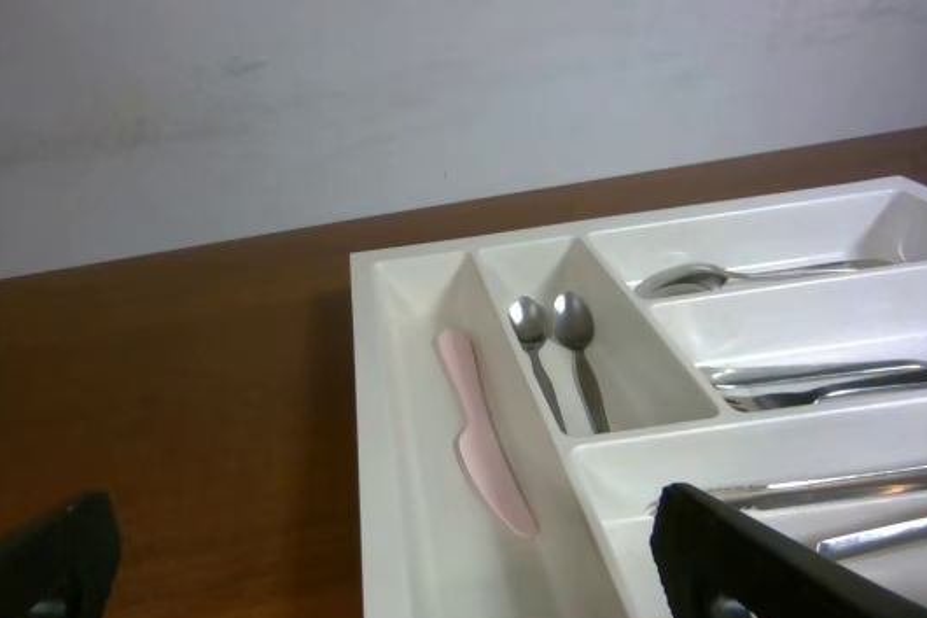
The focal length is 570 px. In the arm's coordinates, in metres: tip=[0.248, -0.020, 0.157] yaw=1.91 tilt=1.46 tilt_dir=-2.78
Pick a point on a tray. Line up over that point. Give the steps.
Tray: pixel (397, 438)
Spot straight below the gripper: below the picture
Offset right in the picture ≈ -0.012 m
Offset up in the picture ≈ 0.154 m
Picture right, in the arm's axes = (cos(yaw), sin(yaw)) = (cos(1.91), sin(1.91)) = (-0.333, 0.943)
Picture up, in the arm's axes = (-sin(yaw), cos(yaw)) = (-0.943, -0.333)
Move = offset right · picture right + offset up · picture up = -0.012 · (-0.333, 0.943) + 0.154 · (-0.943, -0.333) = (-0.141, -0.063) m
Target = tip + move = (0.248, -0.020) + (-0.141, -0.063) = (0.107, -0.083) m
Length of the move = √((-0.141)² + (-0.063)²) = 0.154 m
Lined up to begin with (within 0.02 m)? 0.154 ≥ 0.02, so no
